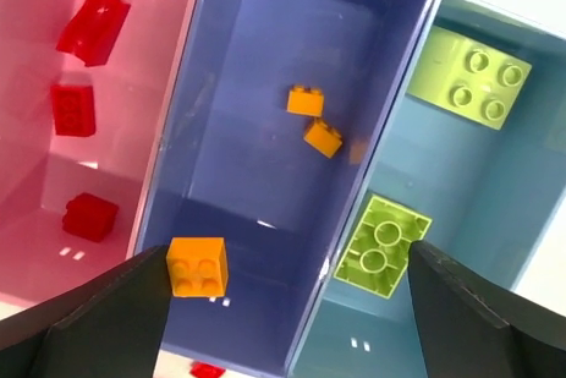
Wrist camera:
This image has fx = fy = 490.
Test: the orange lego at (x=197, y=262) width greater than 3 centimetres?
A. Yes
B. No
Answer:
B.
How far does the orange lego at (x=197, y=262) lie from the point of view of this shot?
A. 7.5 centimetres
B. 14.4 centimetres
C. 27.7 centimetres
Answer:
B.
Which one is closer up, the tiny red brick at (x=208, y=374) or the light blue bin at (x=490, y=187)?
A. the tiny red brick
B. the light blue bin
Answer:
B.
